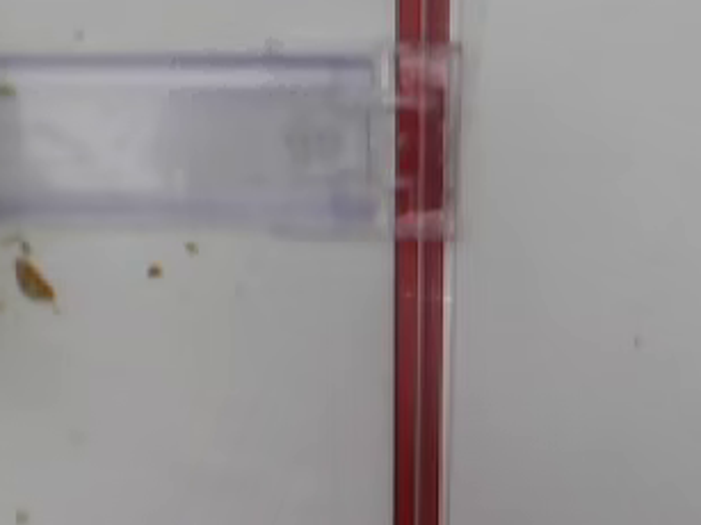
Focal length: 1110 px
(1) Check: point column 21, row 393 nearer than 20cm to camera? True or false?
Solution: false
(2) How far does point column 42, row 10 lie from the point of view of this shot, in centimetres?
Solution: about 21.6cm
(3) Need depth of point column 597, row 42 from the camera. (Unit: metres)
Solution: about 0.214m
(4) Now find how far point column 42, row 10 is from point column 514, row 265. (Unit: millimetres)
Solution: about 105mm
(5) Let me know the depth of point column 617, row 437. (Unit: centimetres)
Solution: about 23.5cm
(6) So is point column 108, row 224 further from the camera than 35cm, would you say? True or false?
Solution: false
